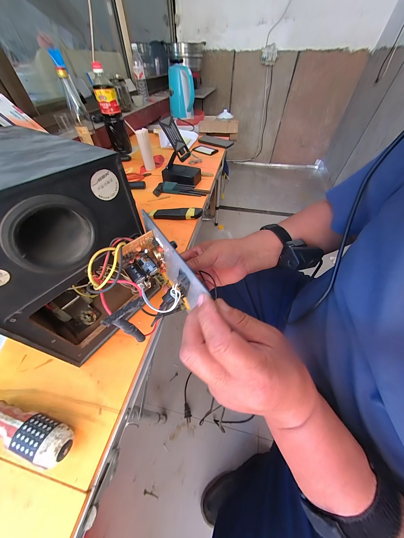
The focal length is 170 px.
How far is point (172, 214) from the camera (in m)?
0.468
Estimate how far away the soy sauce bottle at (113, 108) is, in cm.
71.0
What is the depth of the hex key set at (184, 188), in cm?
56.2
